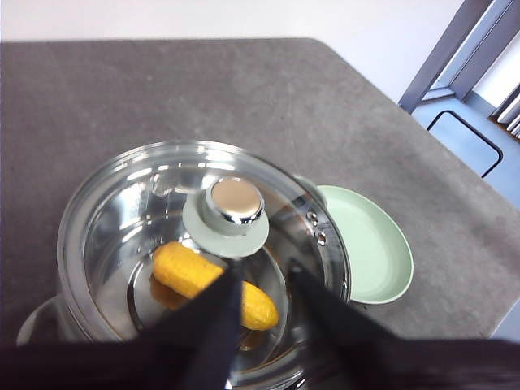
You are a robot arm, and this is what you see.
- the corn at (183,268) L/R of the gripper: left
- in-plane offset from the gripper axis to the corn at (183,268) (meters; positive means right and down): [-0.08, 0.12]
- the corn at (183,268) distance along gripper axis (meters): 0.19
